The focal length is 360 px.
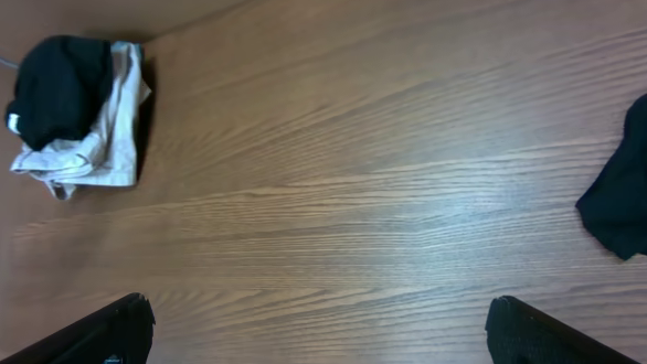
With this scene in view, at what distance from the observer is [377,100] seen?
0.539 metres

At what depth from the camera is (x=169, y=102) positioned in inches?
28.62

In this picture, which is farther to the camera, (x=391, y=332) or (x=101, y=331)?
(x=391, y=332)

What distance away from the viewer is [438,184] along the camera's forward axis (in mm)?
480

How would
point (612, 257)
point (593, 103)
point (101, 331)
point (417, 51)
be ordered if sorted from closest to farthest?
point (101, 331) → point (612, 257) → point (593, 103) → point (417, 51)

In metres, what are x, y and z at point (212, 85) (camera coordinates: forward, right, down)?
(0.686, -0.214, -0.186)

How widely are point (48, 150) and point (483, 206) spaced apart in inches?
31.07

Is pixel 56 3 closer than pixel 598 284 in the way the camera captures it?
No

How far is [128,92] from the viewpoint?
680 millimetres

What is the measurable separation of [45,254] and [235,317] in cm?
54.5

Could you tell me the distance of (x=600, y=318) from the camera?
0.384m

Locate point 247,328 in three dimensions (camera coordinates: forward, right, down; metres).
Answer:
(0.553, -0.118, 0.227)

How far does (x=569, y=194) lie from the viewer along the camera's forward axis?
16.44 inches

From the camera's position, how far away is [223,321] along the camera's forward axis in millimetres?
573

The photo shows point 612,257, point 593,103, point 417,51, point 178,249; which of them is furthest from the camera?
point 178,249

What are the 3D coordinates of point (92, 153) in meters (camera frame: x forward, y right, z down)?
(0.627, -0.411, -0.050)

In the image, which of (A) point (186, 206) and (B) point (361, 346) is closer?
(B) point (361, 346)

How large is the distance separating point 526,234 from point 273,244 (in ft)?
1.149

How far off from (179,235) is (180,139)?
18.7 cm

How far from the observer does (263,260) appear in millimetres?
565

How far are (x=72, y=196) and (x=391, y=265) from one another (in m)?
0.735

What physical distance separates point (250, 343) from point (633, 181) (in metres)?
0.534

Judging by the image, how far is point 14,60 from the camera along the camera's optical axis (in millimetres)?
851
